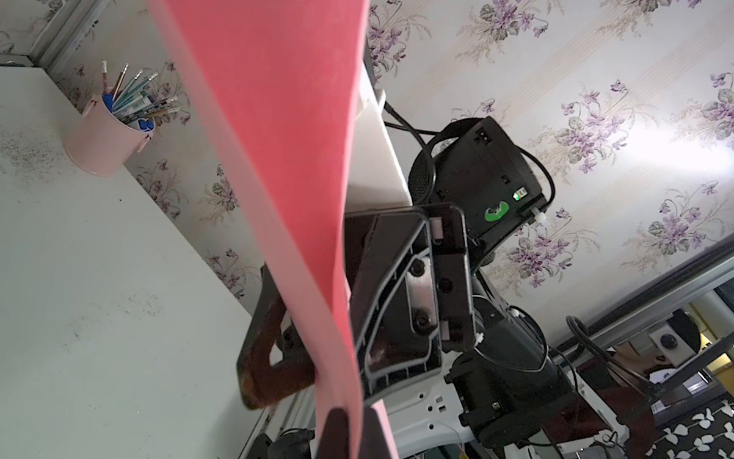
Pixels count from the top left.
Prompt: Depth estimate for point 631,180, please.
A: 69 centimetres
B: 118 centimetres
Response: A

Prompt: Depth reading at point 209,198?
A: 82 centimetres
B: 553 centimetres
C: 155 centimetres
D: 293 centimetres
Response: A

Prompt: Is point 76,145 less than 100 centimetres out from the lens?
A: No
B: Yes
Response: B

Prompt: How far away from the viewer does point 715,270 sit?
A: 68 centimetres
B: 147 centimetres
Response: A

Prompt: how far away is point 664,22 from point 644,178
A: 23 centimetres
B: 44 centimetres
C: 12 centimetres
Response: A

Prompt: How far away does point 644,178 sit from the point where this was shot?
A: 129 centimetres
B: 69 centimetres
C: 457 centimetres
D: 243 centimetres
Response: B

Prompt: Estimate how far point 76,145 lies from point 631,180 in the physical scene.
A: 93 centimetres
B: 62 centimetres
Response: A

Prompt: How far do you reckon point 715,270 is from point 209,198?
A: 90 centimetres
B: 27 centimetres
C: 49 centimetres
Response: A

